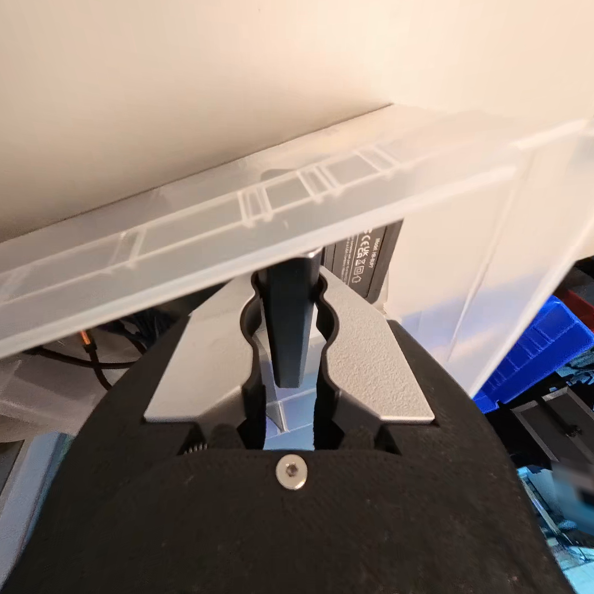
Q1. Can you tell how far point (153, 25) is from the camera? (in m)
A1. approximately 0.10 m

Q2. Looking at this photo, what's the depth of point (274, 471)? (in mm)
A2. approximately 52 mm

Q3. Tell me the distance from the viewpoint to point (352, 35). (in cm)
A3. approximately 11 cm

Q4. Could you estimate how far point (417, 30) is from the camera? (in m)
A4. approximately 0.12 m

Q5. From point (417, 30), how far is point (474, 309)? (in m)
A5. approximately 0.14 m

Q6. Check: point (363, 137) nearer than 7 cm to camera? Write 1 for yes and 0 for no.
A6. 0

